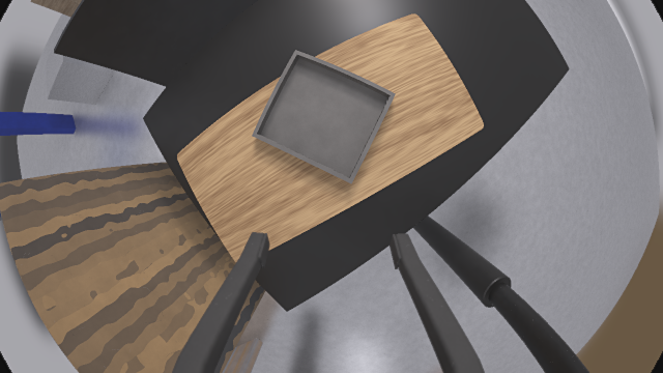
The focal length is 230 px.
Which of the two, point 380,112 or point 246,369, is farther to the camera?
point 246,369

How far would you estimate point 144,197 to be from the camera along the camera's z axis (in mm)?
500

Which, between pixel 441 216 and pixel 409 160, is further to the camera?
pixel 441 216

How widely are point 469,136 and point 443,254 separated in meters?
0.43

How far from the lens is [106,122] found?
1.10m

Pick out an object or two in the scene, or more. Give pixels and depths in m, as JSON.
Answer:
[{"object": "tray", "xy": [323, 115], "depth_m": 0.386}]

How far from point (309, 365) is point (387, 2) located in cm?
189.9

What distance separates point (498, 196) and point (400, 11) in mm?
1158

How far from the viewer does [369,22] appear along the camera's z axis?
359mm

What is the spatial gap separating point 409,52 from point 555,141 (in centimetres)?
149.8

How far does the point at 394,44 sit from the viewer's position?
0.36 meters

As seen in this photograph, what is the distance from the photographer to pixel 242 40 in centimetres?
37.3

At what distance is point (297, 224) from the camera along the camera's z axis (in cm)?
41.8

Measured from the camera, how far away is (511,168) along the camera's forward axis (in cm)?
104.4

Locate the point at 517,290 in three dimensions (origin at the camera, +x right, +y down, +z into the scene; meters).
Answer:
(1.334, 0.747, 1.150)

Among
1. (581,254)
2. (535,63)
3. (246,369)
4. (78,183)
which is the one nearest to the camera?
(78,183)

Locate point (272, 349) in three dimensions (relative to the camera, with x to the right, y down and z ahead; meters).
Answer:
(-0.402, 1.121, 1.270)

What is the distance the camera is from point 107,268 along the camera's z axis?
285 mm
